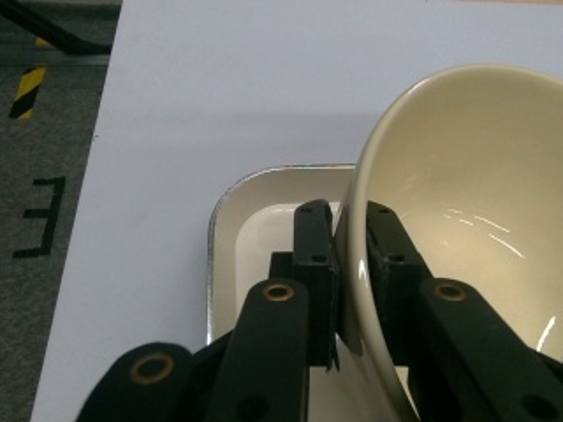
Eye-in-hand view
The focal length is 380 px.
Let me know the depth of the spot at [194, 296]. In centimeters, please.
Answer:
Its depth is about 14.7 centimeters.
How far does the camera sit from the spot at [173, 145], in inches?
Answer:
Depth: 7.2 inches.
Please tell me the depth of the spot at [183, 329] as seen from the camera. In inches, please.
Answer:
Around 5.5 inches.
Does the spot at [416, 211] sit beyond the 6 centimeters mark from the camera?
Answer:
yes
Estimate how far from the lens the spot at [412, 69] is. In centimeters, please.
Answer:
Its depth is about 22.0 centimeters.
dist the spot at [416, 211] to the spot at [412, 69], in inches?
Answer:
Around 4.3 inches.
